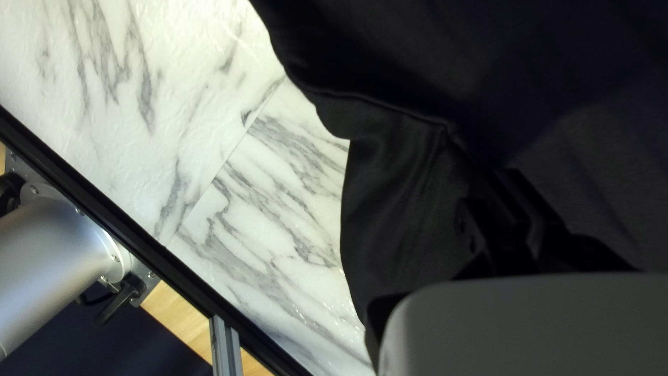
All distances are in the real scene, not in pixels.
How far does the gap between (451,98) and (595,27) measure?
2.22 inches

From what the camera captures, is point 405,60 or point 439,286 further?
point 405,60

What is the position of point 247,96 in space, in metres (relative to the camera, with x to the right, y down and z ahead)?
(-0.048, -0.051, 0.215)

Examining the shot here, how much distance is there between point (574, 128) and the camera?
15.8cm

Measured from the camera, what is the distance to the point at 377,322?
0.301 ft

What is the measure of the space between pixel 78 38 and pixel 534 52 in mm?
260

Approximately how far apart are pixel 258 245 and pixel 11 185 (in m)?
0.274

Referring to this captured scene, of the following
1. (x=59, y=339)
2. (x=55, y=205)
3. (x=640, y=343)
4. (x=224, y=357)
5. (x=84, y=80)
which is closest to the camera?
(x=640, y=343)

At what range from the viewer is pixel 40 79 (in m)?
0.281

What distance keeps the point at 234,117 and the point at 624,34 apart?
186 mm

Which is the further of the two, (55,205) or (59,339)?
(59,339)

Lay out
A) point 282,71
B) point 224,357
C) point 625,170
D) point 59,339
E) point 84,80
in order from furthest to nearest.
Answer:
1. point 59,339
2. point 224,357
3. point 84,80
4. point 282,71
5. point 625,170

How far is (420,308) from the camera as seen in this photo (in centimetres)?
7.2

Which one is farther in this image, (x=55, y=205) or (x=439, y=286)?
(x=55, y=205)

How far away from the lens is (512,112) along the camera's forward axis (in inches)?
6.48

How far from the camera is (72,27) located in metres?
0.241

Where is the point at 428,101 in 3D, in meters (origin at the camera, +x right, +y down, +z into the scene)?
(0.044, -0.040, 0.177)

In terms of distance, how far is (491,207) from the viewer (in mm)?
130

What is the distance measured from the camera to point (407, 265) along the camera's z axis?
8.43 inches

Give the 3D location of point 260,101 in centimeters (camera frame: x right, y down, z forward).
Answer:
(-4.0, -4.8, 21.3)

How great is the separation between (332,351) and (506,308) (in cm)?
28.2

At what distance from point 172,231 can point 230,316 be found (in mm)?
96

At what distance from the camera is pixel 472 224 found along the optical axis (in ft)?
0.424
